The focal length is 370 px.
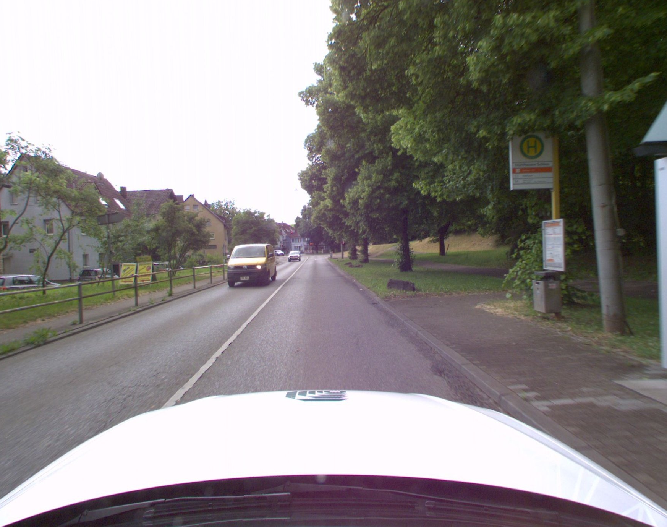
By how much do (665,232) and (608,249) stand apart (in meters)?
2.08

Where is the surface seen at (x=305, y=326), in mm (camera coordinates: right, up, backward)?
(-595, -1256, -7573)

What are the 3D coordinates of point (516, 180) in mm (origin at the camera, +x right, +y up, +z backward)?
(3221, 1460, -6768)

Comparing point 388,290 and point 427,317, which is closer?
point 427,317

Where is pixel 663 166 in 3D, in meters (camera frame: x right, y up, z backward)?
(3.13, 0.92, -3.72)

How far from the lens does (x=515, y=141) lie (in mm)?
6753

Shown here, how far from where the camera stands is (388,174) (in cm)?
1687

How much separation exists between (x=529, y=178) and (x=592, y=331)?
106 inches

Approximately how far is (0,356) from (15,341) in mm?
494

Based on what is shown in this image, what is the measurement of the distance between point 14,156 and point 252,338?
9691 mm

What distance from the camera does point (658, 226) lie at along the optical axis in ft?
12.5

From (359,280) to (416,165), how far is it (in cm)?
560

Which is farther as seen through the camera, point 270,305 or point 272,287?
point 272,287

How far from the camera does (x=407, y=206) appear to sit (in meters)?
16.5

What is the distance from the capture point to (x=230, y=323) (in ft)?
25.8

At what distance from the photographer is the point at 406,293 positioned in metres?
11.5

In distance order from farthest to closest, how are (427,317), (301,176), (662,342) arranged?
1. (301,176)
2. (427,317)
3. (662,342)

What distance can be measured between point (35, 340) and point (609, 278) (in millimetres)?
9325

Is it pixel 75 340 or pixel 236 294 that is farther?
pixel 236 294

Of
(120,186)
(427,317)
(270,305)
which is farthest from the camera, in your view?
(120,186)

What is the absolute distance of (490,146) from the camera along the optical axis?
6.70 meters

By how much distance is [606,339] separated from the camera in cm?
550

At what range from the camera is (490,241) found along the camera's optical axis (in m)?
54.4
